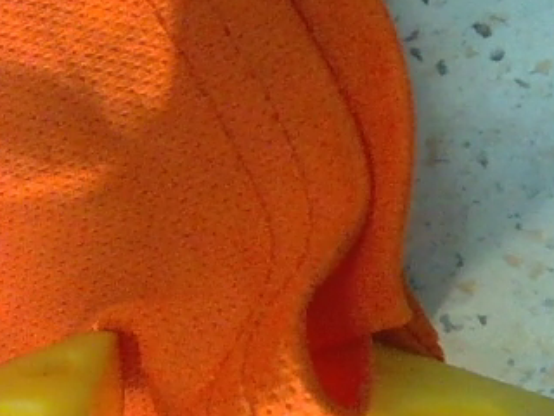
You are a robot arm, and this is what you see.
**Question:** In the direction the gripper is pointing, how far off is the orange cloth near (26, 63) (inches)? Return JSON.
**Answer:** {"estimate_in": 0.6}

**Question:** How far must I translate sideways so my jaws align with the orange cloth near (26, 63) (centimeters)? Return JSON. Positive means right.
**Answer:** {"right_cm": -2.5}

